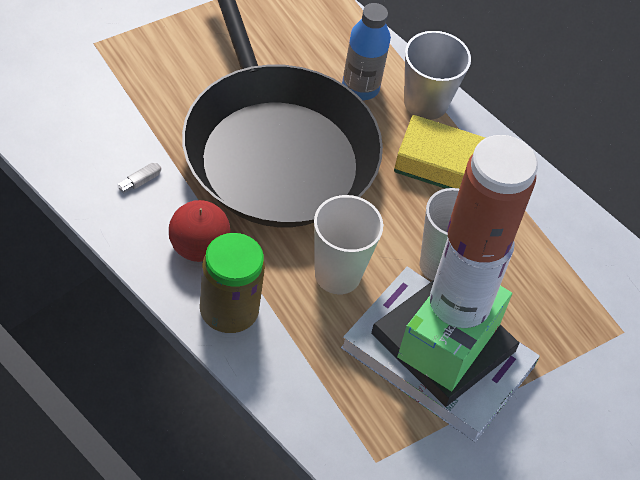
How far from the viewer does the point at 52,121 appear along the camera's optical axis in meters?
1.74

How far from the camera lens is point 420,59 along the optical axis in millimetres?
1798

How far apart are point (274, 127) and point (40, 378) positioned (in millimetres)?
740

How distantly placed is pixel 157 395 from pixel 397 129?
0.96m

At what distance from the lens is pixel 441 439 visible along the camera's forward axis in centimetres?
154.9

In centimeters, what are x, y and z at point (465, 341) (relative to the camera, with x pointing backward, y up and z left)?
(-149.0, -10.6, -15.2)

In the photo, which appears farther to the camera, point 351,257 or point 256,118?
point 256,118

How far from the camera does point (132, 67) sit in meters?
1.80

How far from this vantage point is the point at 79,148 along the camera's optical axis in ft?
5.65

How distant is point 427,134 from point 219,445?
3.190 feet

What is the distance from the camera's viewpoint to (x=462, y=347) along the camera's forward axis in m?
1.49

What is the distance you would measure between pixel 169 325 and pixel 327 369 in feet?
0.60

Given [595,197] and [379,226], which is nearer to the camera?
[379,226]

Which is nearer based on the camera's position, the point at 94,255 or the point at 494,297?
the point at 494,297

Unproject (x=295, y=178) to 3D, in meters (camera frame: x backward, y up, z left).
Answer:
(-1.726, 0.074, 0.030)

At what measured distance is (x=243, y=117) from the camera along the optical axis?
5.811 ft

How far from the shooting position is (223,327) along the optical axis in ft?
5.19
